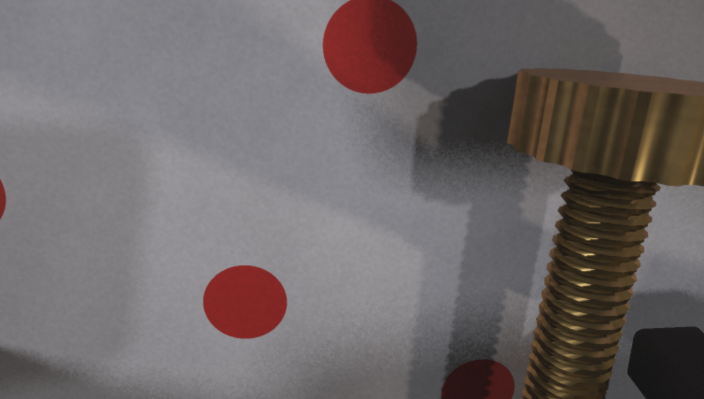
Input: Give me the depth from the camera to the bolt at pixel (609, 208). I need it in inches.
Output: 2.8 in
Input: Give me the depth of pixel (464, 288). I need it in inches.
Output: 3.7 in
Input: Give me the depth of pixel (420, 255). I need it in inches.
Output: 3.6 in
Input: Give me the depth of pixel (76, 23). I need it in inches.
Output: 2.9 in
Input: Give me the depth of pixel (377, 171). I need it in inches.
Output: 3.4 in
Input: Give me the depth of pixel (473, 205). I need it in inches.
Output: 3.5 in
